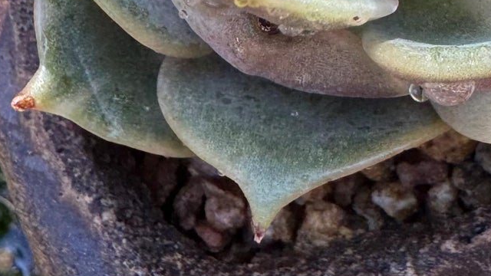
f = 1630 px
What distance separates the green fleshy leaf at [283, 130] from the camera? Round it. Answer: Estimated at 0.16 meters.
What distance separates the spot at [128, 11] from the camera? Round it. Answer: Estimated at 0.15 meters.
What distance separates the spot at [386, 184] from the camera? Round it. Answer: Estimated at 0.18 meters.
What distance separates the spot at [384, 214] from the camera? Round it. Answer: Estimated at 0.18 meters.
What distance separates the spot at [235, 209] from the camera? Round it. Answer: Estimated at 0.18 meters.
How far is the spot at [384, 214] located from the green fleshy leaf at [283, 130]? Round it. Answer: About 0.03 meters apart.
